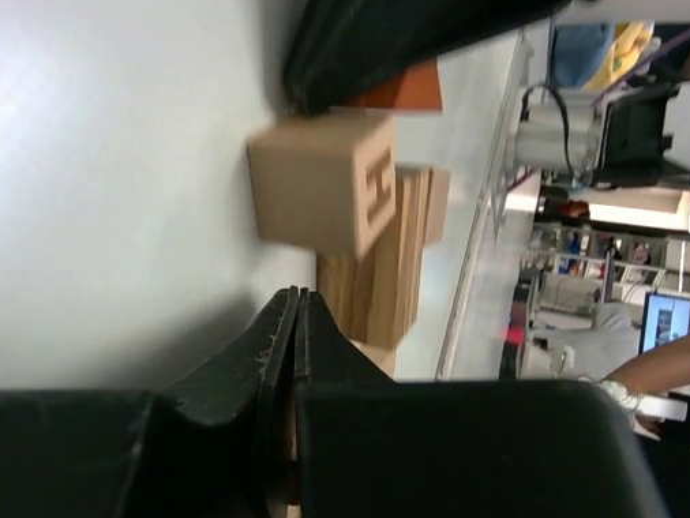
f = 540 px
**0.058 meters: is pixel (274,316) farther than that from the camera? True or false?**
True

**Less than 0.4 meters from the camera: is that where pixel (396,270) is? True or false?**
True

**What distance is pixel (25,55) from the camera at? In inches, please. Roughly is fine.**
3 inches

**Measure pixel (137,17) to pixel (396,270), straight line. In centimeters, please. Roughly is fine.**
11 centimeters

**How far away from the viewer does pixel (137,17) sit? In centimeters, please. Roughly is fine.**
9 centimeters

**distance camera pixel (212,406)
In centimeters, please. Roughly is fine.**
7 centimeters

